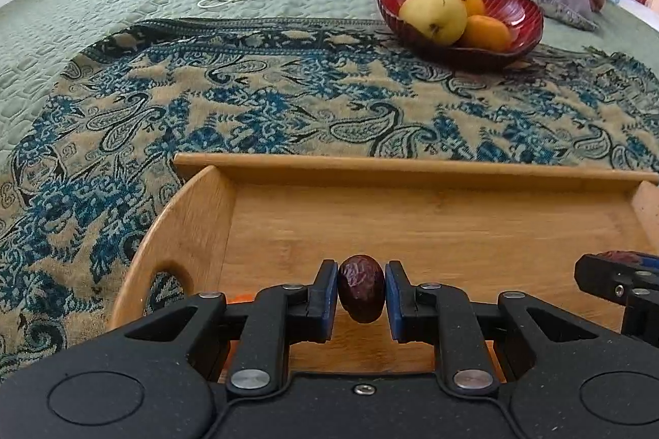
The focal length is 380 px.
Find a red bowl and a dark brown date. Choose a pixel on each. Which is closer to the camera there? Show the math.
Red bowl: at (524, 9), depth ≈ 44.2 cm
Dark brown date: at (361, 287), depth ≈ 13.9 cm
Compare the depths: 13.9 < 44.2
Closer: dark brown date
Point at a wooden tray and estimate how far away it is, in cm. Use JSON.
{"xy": [432, 223], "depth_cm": 22.2}
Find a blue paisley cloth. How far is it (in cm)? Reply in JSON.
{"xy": [290, 101], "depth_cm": 31.6}
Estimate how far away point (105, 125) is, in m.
0.27
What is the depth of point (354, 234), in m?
0.21
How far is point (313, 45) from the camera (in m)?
0.40
